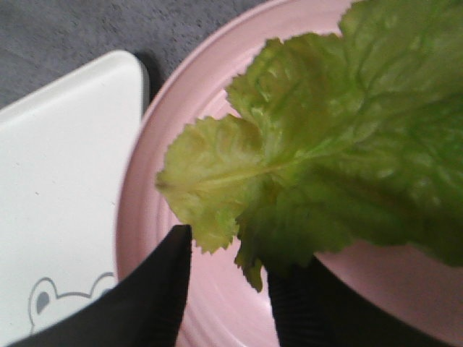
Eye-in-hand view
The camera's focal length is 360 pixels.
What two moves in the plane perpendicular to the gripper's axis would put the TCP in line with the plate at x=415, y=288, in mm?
Right by 68 millimetres, down by 20 millimetres.
